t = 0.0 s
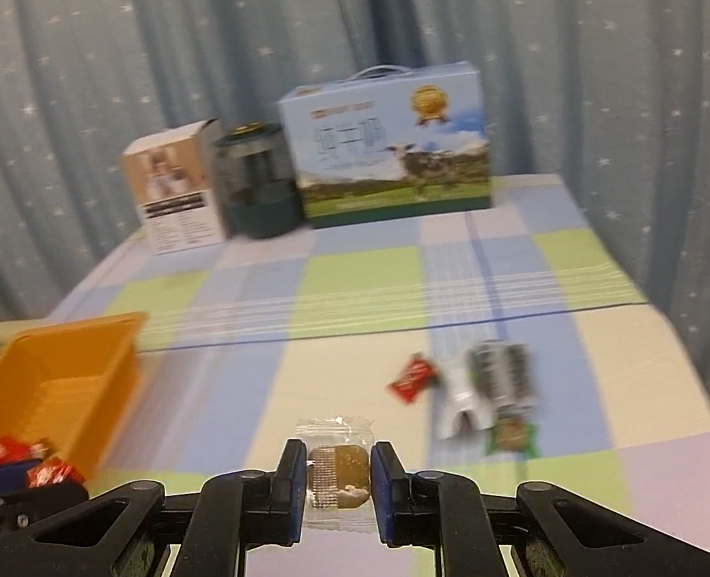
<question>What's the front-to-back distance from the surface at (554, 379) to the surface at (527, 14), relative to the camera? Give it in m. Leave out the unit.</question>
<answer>0.309</answer>
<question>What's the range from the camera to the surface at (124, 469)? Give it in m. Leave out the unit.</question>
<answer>0.392</answer>
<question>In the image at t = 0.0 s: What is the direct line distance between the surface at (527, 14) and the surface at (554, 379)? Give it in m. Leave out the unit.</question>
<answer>0.641</answer>
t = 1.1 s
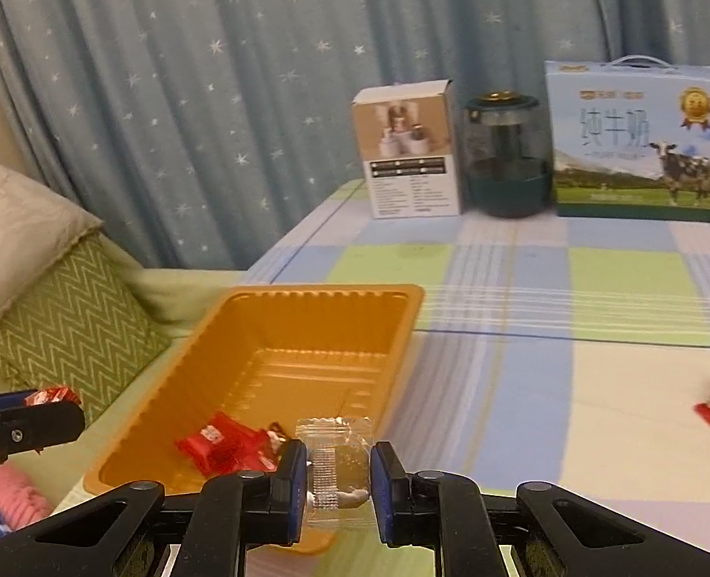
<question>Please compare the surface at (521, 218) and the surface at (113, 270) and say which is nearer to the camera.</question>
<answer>surface at (521, 218)</answer>
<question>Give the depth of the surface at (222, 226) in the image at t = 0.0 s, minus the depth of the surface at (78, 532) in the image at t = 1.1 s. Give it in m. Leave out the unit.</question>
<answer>0.696</answer>
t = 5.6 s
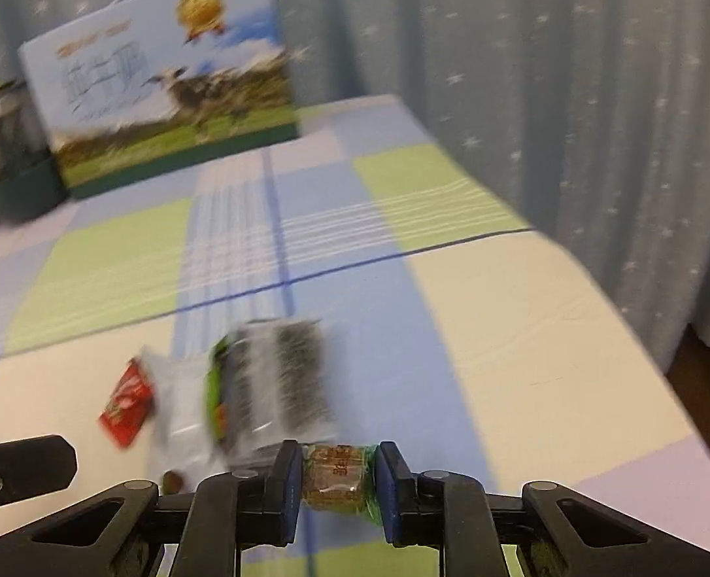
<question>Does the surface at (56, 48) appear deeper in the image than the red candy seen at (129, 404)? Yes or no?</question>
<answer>Yes</answer>
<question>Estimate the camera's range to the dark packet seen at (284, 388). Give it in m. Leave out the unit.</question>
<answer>0.207</answer>
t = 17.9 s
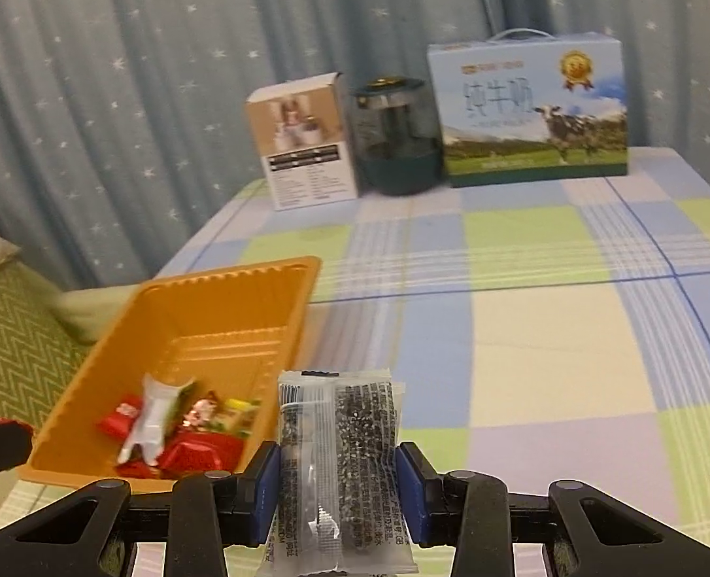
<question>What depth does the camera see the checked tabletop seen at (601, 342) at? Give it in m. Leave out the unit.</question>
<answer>0.384</answer>
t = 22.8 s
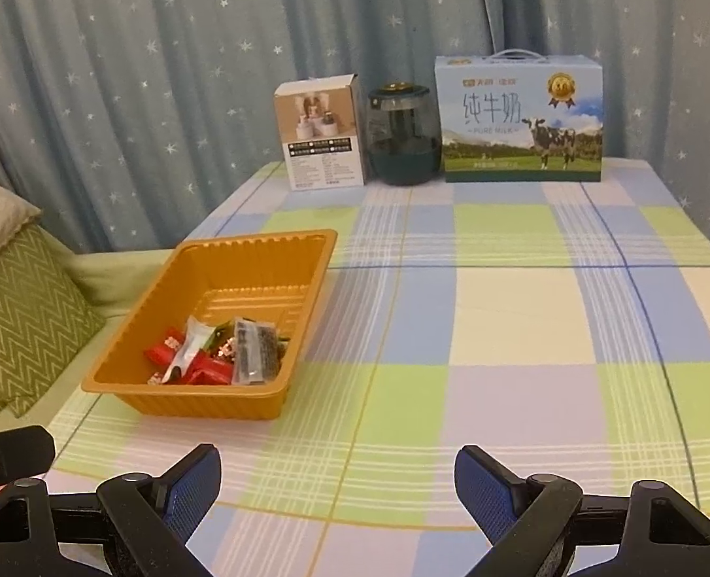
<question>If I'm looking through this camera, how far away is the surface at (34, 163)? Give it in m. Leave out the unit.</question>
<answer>1.211</answer>
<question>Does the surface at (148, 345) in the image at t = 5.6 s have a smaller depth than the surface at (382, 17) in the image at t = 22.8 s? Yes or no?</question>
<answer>Yes</answer>
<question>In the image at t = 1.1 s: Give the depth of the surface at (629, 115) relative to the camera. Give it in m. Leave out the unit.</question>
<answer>0.535</answer>
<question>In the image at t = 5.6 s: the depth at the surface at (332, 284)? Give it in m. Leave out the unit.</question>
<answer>0.295</answer>
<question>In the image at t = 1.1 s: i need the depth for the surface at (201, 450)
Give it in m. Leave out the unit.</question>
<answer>0.376</answer>
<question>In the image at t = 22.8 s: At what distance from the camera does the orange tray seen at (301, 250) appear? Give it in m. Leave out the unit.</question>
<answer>0.596</answer>
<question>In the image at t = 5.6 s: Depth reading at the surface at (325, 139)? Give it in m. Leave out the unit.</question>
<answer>0.507</answer>
